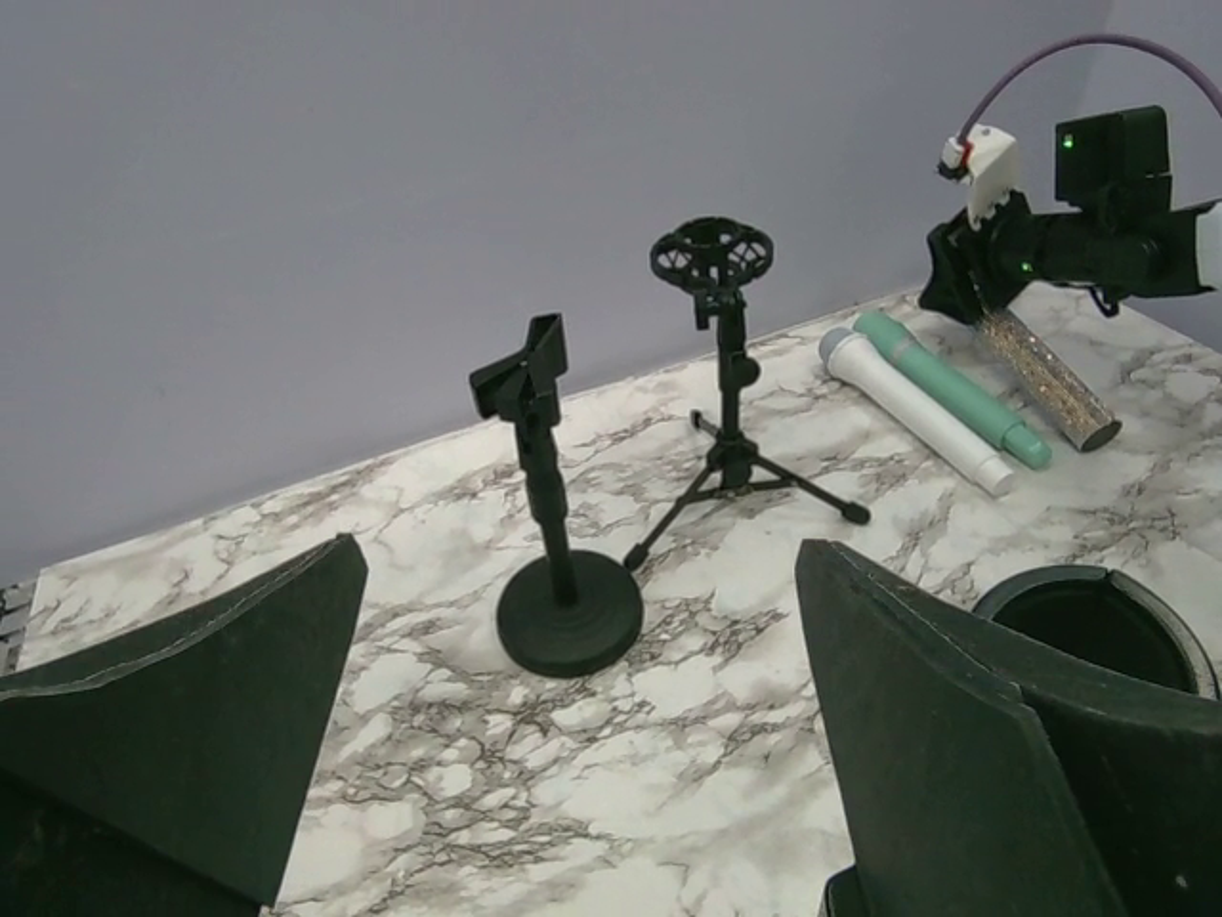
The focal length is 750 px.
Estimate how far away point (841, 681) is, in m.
0.124
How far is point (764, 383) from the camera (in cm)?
76.5
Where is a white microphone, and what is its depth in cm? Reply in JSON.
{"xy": [850, 358], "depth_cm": 72.5}
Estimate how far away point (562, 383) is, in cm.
77.0
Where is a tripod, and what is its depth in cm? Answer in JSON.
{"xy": [711, 256], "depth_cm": 56.2}
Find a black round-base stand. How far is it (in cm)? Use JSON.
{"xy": [554, 639], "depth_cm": 53.1}
